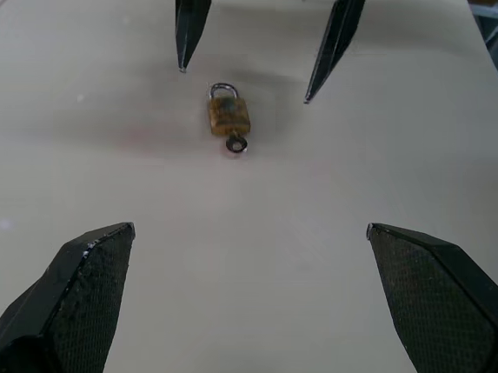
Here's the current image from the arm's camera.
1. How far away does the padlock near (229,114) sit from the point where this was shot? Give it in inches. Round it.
8
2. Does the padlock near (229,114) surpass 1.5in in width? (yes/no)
no
